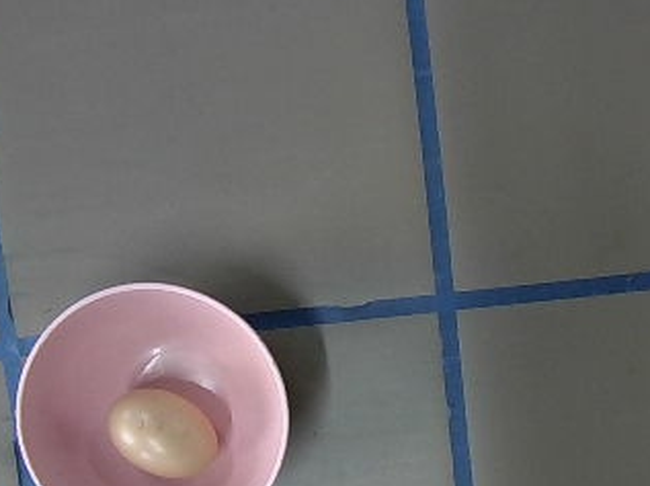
<question>If this photo were printed as a transparency, would the egg located at 163,431 appear on the right or left when viewed face-down?</question>
<answer>right</answer>
<question>Suppose the picture is rotated 270 degrees clockwise. Is the egg located at 163,431 then in the top or bottom half?</question>
<answer>bottom</answer>
